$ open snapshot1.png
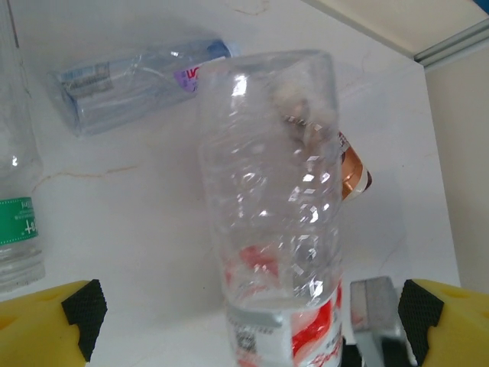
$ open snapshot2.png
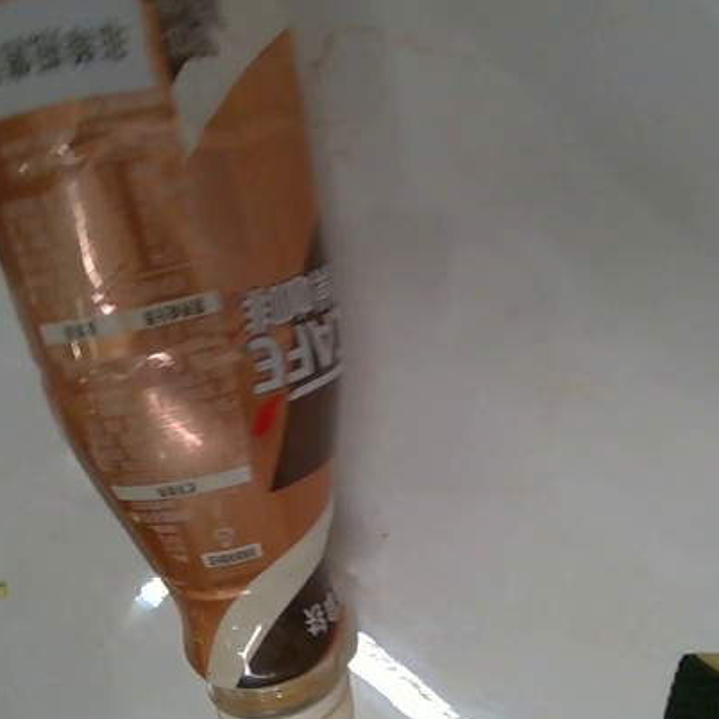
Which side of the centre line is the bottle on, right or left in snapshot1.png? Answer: left
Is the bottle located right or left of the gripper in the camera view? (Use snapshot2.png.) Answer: left
